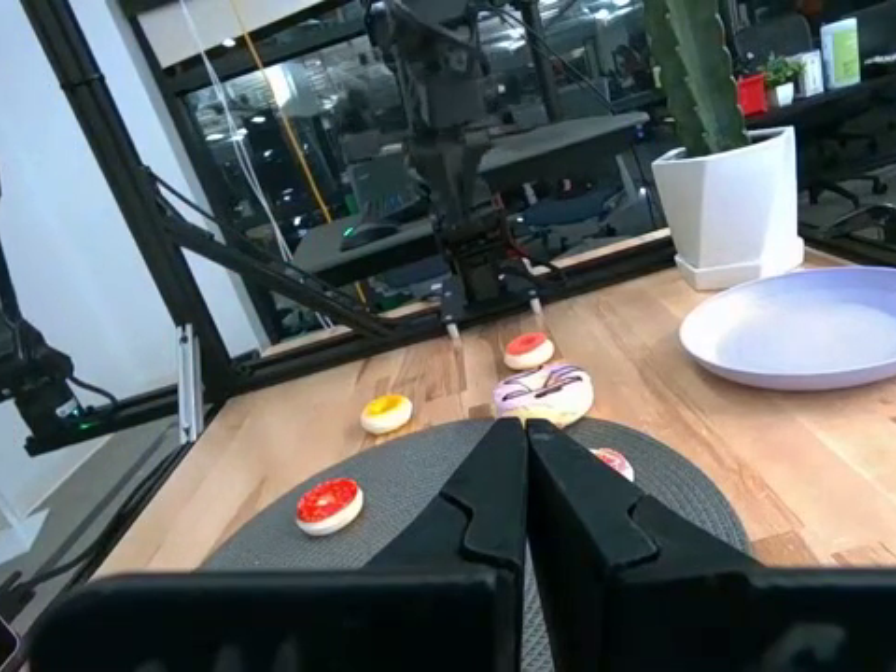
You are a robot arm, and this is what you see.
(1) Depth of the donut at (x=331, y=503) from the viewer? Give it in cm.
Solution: 43.1 cm
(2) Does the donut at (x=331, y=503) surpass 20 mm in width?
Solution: yep
